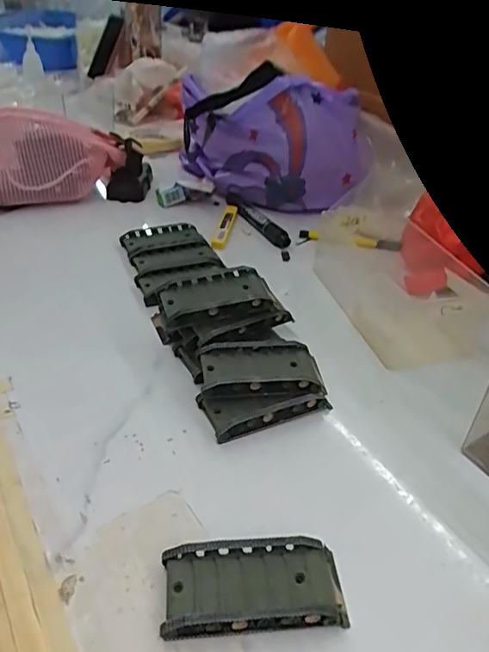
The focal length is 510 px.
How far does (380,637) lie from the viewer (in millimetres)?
271

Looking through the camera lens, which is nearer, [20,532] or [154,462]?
[20,532]

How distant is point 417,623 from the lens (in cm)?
27.9

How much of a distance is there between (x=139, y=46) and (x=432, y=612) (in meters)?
1.115

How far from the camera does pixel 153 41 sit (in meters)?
1.101

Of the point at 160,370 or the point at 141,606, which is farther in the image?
the point at 160,370

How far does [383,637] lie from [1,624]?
0.197 meters

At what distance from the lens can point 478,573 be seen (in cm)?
30.6

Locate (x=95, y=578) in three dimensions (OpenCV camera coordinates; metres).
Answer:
(-0.082, 0.140, 0.282)

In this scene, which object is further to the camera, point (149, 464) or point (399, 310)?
point (399, 310)

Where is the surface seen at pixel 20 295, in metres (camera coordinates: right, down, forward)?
(-0.338, -0.046, 0.769)

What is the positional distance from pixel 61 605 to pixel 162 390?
0.167 metres

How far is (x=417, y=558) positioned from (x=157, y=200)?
554 millimetres

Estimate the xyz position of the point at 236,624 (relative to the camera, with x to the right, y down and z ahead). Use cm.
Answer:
(-0.4, 15.0, 25.6)

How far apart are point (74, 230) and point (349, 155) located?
0.384m

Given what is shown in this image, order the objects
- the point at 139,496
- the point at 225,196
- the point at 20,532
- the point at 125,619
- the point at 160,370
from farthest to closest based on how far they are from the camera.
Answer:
the point at 225,196 → the point at 160,370 → the point at 139,496 → the point at 20,532 → the point at 125,619

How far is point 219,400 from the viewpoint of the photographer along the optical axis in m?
0.379

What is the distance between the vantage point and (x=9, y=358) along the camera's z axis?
82.4 cm

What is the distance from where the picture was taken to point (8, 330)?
0.803 meters

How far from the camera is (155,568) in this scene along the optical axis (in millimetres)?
289

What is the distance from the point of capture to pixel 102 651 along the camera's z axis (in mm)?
254

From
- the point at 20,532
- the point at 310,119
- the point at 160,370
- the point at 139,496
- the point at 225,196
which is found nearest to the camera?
the point at 20,532

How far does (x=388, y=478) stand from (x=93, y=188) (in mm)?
532
